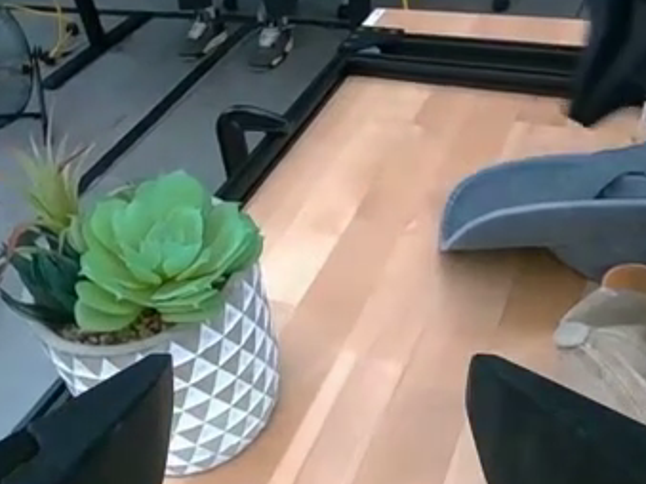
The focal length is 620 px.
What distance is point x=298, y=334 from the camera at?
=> Somewhere near 0.4 metres.
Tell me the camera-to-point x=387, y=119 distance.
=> Looks like 0.7 metres.
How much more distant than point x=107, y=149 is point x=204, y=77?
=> Something like 0.4 metres.
